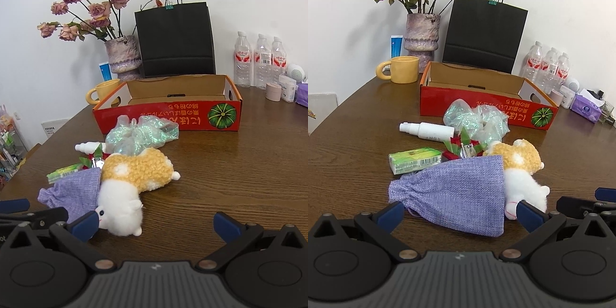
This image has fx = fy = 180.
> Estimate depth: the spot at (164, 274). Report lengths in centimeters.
About 4.7 cm.
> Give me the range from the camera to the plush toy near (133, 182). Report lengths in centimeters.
About 22.2 cm.
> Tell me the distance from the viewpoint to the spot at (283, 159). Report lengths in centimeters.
About 25.8 cm.
